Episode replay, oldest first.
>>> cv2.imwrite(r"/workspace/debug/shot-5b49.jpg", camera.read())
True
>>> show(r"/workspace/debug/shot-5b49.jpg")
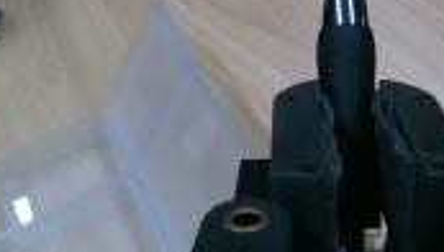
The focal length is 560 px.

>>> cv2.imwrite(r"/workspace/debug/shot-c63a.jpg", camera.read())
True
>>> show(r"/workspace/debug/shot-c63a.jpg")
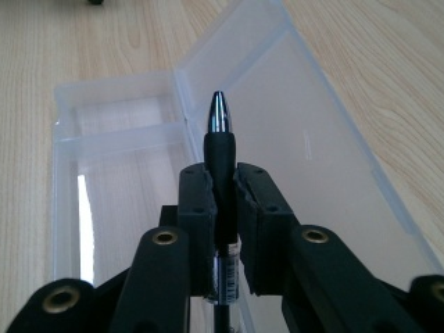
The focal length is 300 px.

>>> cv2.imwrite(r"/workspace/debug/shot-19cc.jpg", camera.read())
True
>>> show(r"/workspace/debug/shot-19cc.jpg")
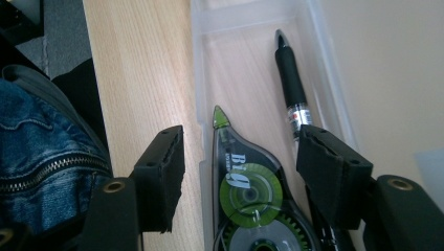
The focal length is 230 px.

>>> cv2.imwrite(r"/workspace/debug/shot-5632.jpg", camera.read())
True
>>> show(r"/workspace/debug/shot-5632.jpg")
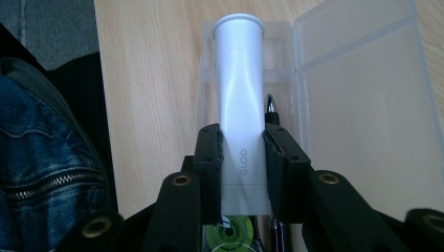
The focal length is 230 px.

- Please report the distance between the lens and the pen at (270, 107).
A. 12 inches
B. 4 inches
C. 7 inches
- C
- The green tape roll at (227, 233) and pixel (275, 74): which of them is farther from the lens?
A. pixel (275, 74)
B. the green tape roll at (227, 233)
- A
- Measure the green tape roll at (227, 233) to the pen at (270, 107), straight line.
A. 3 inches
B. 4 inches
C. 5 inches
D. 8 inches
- B
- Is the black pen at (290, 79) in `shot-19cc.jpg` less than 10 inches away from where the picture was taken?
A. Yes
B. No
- A
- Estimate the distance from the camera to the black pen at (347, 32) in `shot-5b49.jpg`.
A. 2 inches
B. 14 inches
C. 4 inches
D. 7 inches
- C
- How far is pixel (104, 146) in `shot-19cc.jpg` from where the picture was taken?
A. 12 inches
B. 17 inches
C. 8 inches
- C
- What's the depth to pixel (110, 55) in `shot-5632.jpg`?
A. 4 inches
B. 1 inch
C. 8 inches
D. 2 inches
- C
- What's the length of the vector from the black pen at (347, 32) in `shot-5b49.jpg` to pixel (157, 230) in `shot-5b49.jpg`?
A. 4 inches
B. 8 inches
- B
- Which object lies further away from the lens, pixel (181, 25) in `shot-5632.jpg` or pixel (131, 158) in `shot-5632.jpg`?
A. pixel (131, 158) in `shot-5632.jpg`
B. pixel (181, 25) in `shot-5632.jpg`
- B
